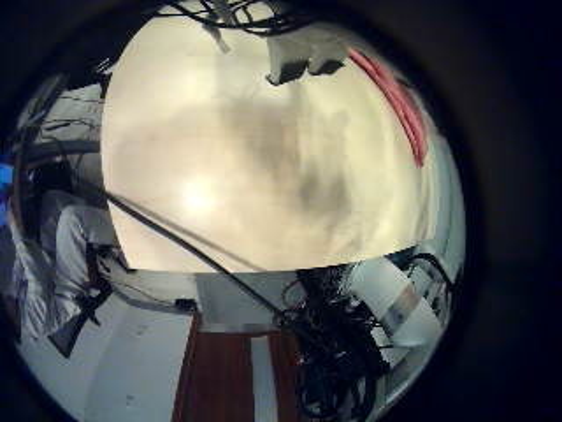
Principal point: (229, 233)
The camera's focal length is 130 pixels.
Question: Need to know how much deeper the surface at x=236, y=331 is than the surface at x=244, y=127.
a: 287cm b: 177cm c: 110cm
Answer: c

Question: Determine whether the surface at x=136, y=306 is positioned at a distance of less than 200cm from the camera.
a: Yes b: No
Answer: a

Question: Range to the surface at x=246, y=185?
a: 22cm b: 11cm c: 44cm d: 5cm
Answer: b

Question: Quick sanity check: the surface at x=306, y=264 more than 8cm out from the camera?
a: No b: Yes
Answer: b

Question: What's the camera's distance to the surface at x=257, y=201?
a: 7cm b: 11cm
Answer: b

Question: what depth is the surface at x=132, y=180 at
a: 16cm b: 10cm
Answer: b

